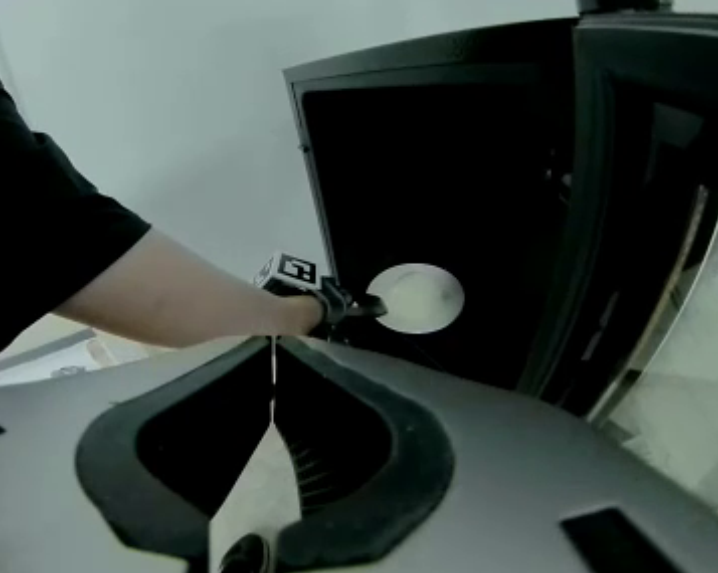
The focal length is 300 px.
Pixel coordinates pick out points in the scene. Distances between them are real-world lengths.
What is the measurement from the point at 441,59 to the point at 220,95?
1.861 ft

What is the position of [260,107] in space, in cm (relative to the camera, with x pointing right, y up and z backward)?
(-21.1, 40.1, -57.9)

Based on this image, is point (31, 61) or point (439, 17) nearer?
point (31, 61)

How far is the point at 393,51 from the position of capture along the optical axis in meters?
0.18

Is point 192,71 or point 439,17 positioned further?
point 439,17

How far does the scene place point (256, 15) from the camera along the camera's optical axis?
0.46 m

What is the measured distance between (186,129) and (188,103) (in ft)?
0.19

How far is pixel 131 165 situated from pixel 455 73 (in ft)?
2.14

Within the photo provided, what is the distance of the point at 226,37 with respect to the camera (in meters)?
0.45

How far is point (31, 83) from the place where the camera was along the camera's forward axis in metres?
0.28

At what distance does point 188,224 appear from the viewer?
63.3 centimetres

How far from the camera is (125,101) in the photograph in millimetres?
415

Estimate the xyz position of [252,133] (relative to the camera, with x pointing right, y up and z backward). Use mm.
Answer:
(-235, 345, -602)

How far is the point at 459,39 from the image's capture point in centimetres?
14.3

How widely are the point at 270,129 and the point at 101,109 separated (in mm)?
390

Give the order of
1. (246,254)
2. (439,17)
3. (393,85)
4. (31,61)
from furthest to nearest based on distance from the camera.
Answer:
(246,254) → (439,17) → (31,61) → (393,85)

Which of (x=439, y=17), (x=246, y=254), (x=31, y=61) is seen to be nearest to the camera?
(x=31, y=61)

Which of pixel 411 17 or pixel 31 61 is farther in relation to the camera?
pixel 411 17

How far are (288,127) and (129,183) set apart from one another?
1.317 feet

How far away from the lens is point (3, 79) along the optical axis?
23.5cm

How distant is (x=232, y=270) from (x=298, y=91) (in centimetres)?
55.7

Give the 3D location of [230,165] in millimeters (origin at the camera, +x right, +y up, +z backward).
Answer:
(-291, 271, -615)

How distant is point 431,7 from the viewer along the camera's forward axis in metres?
0.52
